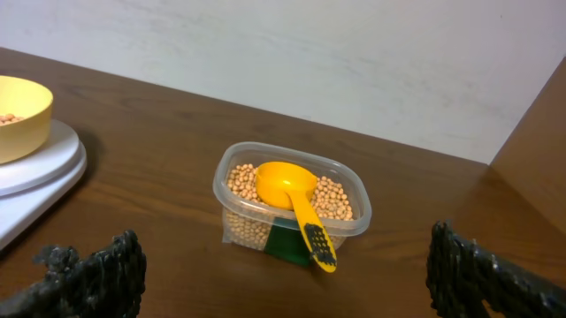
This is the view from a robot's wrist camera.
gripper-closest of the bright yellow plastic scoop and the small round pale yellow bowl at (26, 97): the bright yellow plastic scoop
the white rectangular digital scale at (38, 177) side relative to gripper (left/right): left
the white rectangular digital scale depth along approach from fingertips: 0.159 metres
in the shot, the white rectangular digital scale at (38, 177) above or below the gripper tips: above
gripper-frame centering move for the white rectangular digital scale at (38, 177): left: 0.225 metres, down: 0.055 metres
